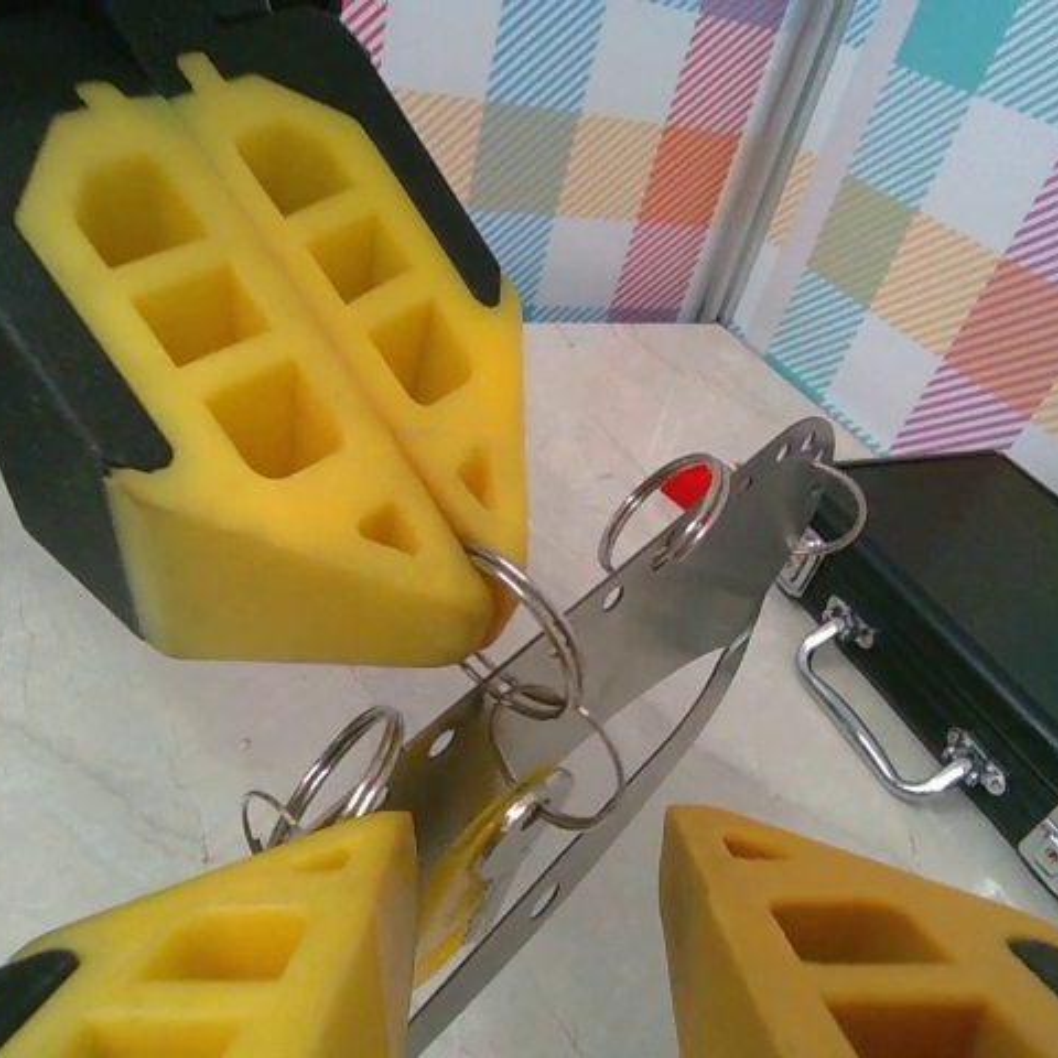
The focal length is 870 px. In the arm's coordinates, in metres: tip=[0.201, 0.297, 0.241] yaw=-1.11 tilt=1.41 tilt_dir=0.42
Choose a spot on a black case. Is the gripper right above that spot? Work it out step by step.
Black case: pixel (1028, 638)
Spot straight below the gripper: below the image
Offset right in the image ~ 0.293 m
Offset up in the image ~ 0.264 m
Image right, in the arm's axes = (cos(yaw), sin(yaw)) = (cos(-1.11), sin(-1.11)) = (0.445, -0.896)
Image up, in the arm's axes = (-sin(yaw), cos(yaw)) = (0.896, 0.445)
Move = offset right * image right + offset up * image up = 0.293 * (0.445, -0.896) + 0.264 * (0.896, 0.445) = (0.367, -0.145) m
Target = tip + move = (0.201, 0.297) + (0.367, -0.145) = (0.568, 0.152) m
Distance to move = sqrt(0.367**2 + (-0.145)**2) = 0.395 m
Lined up (within 0.02 m)? 0.395 >= 0.02, so no
